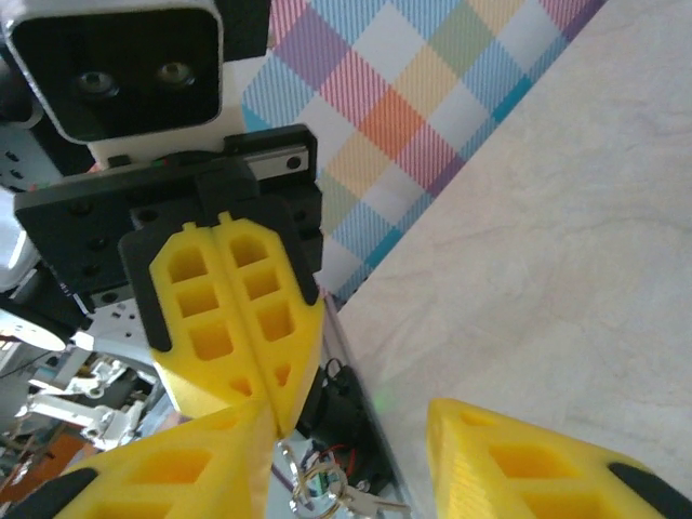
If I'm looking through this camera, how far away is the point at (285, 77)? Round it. 26 in
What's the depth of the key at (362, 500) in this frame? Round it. 18 in
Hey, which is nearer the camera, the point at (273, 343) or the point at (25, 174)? the point at (273, 343)
